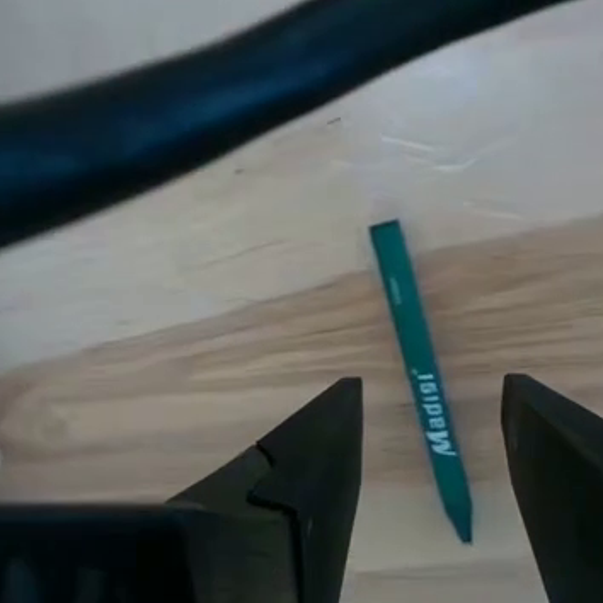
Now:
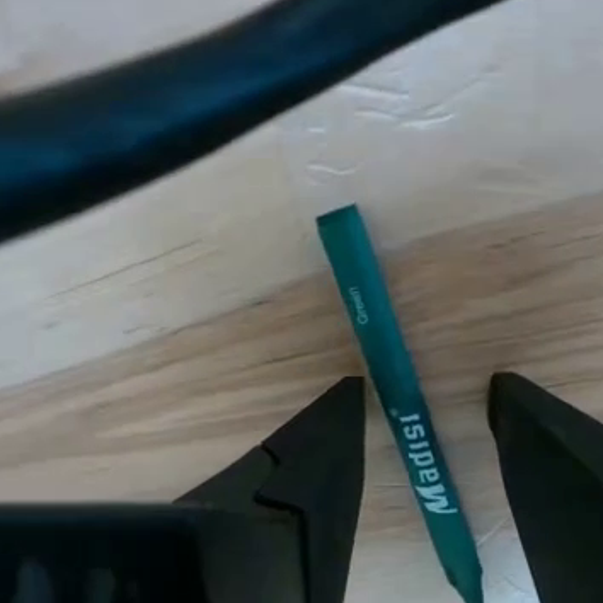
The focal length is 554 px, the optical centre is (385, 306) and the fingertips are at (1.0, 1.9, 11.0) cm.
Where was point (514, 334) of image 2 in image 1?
[508, 324]
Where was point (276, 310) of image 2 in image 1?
[337, 293]
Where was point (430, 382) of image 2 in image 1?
[442, 355]
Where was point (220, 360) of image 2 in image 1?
[294, 326]
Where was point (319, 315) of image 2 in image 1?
[368, 299]
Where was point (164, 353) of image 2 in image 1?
[254, 318]
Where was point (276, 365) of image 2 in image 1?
[333, 333]
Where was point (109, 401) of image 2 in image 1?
[210, 349]
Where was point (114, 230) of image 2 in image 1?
[227, 226]
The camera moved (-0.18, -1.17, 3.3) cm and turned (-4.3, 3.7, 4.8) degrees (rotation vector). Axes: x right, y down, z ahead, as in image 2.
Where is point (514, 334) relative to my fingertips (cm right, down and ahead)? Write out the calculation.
Match in image 1: (508, 324)
Lens distortion: small
Without the rotation = (508, 324) rotated by (4.3, -3.7, -4.8) degrees = (470, 274)
Shift in y = 274 - 334 = -60 px
Pixels from centre = 274 - 306 = -32 px
Depth = (focal length × move down - pixels from centre × move ahead) / shift = (554 × (-1.17) - (-32) × 3.3) / (-60) = (-648.18 - (-105.6)) / (-60) = -542.58 / (-60) = 9.0 cm
Right of the camera = (x - centre x) × depth / focal length = (514 - 385) × 9.0 / 554 = 2.1 cm
Down from the camera = (y - centre y) × depth / focal length = (334 - 306) × 9.0 / 554 = 0.5 cm
Offset = (right, down, depth) - fingertips = (2.1, 0.5, 9.0) - (1.0, 1.9, 11.0) = (1.1, -1.4, -2.0) cm
Between the fingers? no
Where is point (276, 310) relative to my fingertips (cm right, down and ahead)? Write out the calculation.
Match in image 1: (337, 293)
Lens distortion: small
Without the rotation = (337, 293) rotated by (4.3, -3.7, -4.8) degrees = (298, 257)
Shift in y = 257 - 310 = -53 px
Pixels from centre = 257 - 306 = -49 px
Depth = (focal length × move down - pixels from centre × move ahead) / shift = (554 × (-1.17) - (-49) × 3.3) / (-53) = (-648.18 - (-161.7)) / (-53) = -486.48 / (-53) = 9.2 cm
Right of the camera = (x - centre x) × depth / focal length = (276 - 385) × 9.2 / 554 = -1.8 cm
Down from the camera = (y - centre y) × depth / focal length = (310 - 306) × 9.2 / 554 = 0.1 cm
Offset = (right, down, depth) - fingertips = (-1.8, 0.1, 9.2) - (1.0, 1.9, 11.0) = (-2.8, -1.8, -1.8) cm
Between the fingers? no
